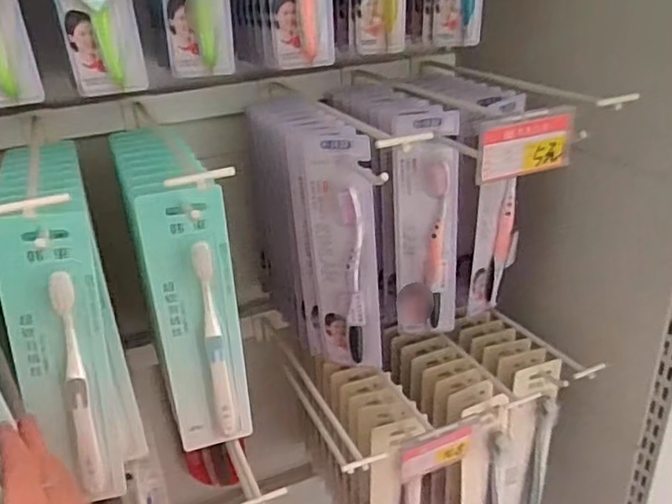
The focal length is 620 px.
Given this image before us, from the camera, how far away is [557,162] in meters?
0.45

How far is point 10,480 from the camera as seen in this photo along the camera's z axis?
0.36m

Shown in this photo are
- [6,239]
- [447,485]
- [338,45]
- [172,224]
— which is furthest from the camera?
[447,485]

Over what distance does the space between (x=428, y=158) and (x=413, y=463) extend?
26.5 centimetres

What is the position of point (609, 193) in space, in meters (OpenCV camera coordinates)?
(0.285, -0.061, 0.645)

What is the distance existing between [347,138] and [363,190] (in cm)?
4.3

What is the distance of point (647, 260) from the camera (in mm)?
600

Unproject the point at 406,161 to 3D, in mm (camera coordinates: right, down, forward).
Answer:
(63, -80, 551)

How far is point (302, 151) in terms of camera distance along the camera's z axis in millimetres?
507

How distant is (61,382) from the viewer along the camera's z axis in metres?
0.44

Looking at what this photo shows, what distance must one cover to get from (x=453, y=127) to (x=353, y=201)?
0.380 feet

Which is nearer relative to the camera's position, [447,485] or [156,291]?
[156,291]

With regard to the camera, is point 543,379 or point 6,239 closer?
point 6,239

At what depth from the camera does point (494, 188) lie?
603 mm

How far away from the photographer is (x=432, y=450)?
0.54m

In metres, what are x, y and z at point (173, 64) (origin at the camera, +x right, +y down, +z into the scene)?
(-0.135, -0.156, 0.514)

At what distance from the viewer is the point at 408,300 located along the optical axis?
619 millimetres

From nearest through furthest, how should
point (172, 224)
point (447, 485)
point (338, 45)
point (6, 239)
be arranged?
point (6, 239) → point (172, 224) → point (338, 45) → point (447, 485)

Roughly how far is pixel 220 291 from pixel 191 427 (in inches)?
5.34

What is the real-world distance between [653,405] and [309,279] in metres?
0.38

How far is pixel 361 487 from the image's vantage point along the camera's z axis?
0.67 meters

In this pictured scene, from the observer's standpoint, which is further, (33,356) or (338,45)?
(338,45)

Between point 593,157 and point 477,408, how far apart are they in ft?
0.97
